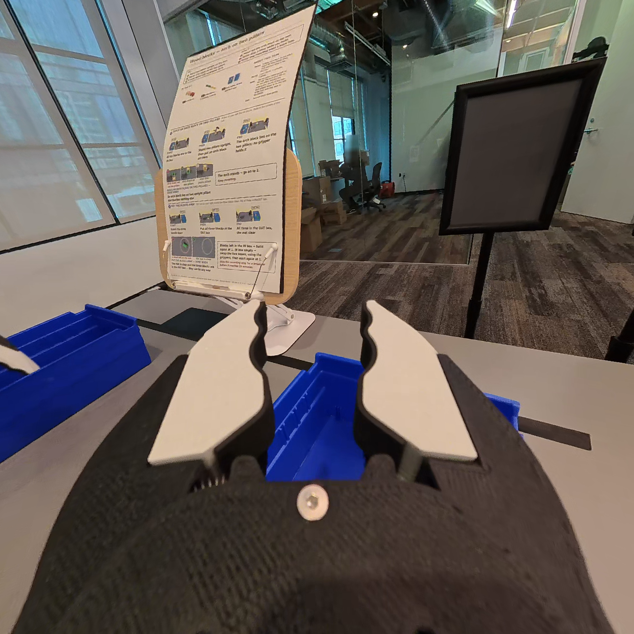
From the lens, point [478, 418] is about 7.1 centimeters away.
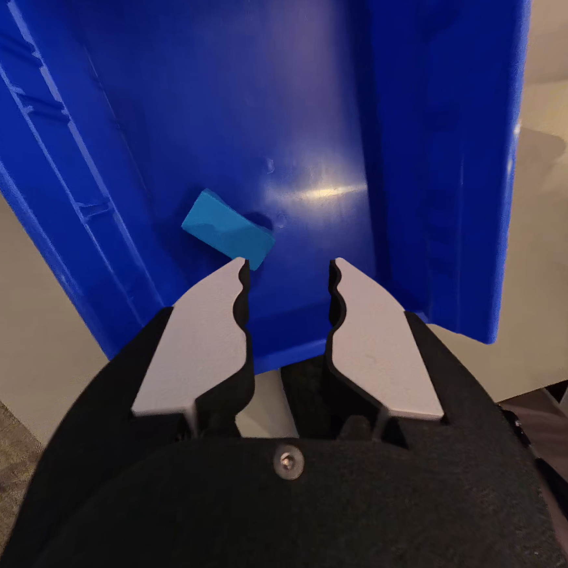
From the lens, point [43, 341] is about 23.2 centimeters away.
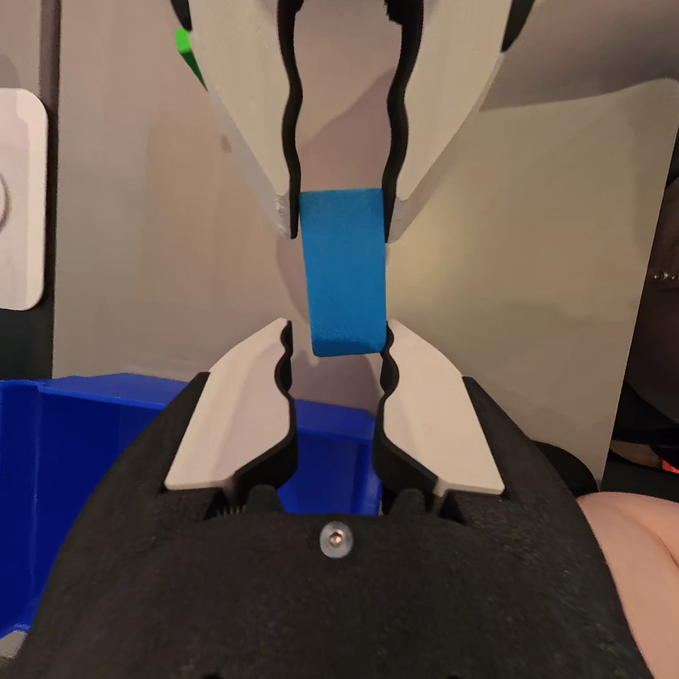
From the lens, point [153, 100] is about 28.3 centimeters away.
